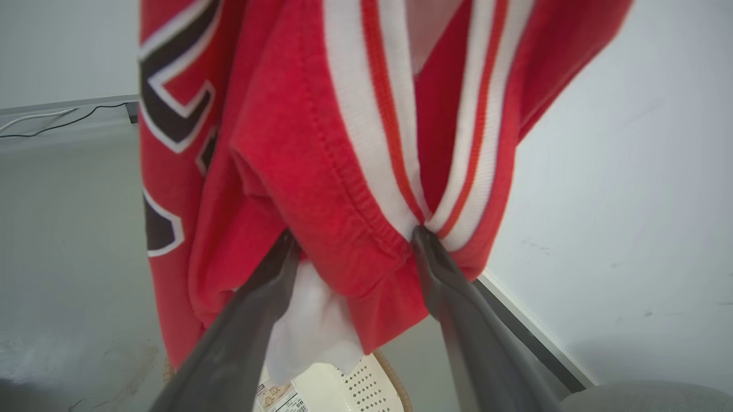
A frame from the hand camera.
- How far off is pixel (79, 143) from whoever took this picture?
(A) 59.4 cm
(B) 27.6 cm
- A
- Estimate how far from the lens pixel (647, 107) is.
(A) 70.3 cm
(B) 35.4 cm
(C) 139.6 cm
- B
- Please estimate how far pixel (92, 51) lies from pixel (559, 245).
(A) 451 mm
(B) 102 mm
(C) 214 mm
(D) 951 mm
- D
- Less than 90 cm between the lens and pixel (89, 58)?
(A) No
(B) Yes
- B
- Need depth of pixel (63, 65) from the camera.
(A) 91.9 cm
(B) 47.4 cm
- B
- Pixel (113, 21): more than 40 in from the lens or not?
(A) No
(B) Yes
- A
